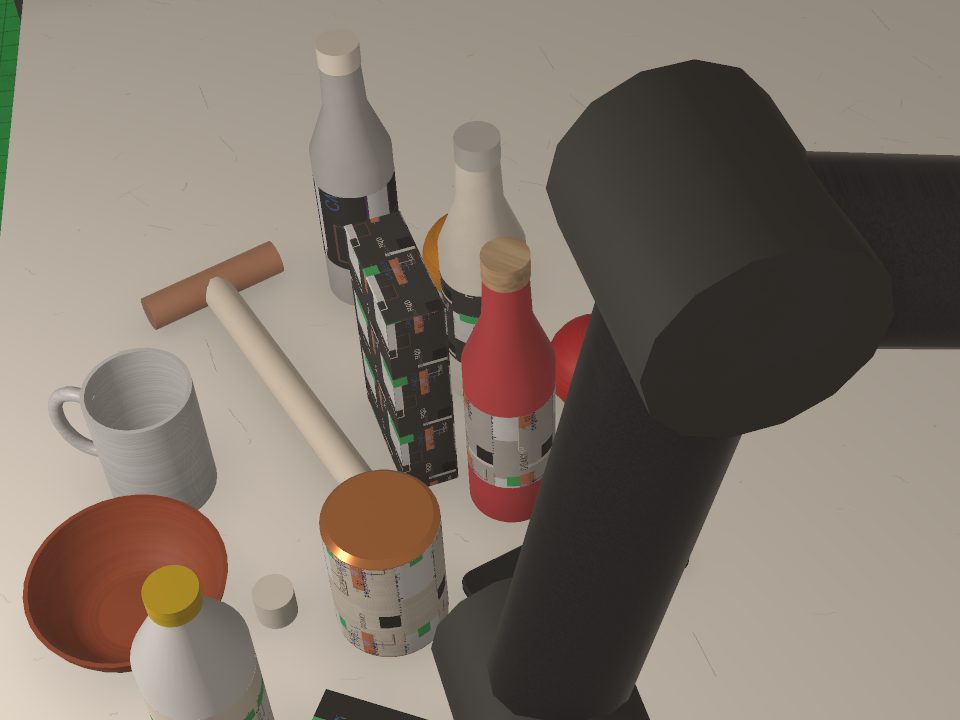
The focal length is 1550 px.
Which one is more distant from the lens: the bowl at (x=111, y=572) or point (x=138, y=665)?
the bowl at (x=111, y=572)
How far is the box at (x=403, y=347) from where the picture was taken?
96.9 centimetres
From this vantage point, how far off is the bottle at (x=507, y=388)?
95.7 centimetres
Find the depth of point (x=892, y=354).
115.1 centimetres
